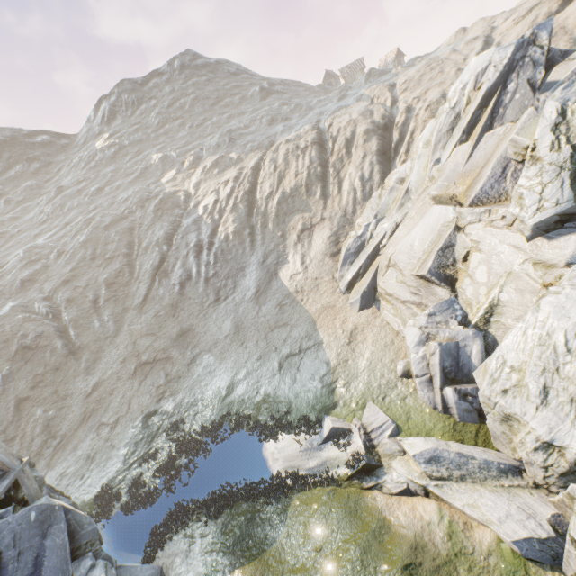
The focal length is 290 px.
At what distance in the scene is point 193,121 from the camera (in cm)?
7056

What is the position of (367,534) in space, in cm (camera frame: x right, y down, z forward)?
(254, 785, 919)

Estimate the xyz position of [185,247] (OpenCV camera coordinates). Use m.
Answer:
(-11.69, -4.69, 32.97)

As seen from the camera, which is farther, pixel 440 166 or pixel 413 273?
pixel 440 166

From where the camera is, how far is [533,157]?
1164 centimetres

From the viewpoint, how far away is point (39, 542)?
352 inches

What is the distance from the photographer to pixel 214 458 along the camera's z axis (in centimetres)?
1547

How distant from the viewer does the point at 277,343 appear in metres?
20.7

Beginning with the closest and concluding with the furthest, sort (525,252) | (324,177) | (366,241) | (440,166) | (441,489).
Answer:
(441,489) < (525,252) < (440,166) < (366,241) < (324,177)

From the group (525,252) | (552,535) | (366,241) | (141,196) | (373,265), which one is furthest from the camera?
(141,196)

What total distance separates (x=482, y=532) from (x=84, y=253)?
45.7 metres

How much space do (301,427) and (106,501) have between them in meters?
11.6

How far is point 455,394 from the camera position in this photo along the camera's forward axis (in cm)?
1177

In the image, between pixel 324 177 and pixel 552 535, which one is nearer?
pixel 552 535

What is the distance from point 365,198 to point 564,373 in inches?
819

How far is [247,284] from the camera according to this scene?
26859 mm

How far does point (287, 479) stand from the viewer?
504 inches

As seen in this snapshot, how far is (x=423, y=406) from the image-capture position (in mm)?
12750

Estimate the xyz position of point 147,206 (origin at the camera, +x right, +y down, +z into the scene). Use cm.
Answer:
(-2146, -1241, 4388)

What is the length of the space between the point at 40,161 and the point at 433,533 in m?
107

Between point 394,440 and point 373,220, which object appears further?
point 373,220

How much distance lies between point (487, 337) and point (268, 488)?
1126 cm

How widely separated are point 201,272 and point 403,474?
25006 millimetres
